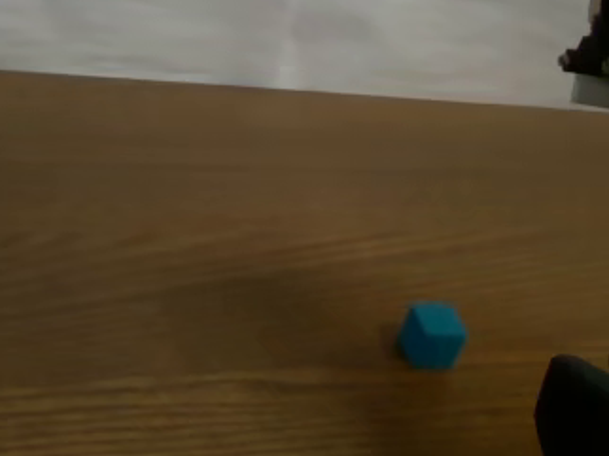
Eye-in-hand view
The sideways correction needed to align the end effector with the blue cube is 9.8 cm to the right.
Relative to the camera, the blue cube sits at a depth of 34.4 cm.
